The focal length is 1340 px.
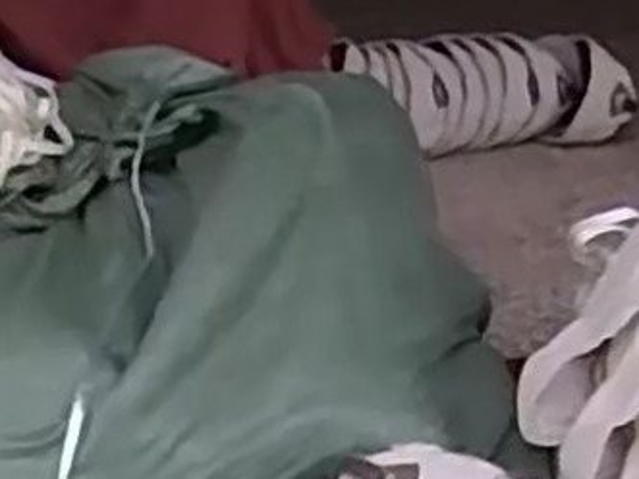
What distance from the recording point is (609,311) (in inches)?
34.12

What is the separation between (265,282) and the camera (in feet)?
2.89

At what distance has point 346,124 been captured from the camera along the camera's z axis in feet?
3.32

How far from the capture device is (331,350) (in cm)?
89.0

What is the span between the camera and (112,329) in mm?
857

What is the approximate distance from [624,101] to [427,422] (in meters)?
0.84

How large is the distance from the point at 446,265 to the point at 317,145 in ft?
0.51

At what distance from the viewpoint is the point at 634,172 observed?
156.8 centimetres

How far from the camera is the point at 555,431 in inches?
34.81

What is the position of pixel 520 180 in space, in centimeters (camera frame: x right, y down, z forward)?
(23.7, -7.0, 158.7)

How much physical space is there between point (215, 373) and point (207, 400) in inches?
0.71

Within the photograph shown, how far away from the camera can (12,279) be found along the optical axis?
2.945ft

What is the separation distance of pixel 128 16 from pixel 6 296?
0.52 m

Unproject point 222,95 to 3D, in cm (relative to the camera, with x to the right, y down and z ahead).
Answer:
(-7.4, -11.1, 102.7)

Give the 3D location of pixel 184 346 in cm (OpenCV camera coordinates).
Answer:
(-8.4, 6.7, 83.3)

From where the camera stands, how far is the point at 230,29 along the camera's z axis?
1354 mm

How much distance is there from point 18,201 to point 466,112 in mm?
789

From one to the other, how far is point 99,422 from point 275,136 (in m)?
0.25
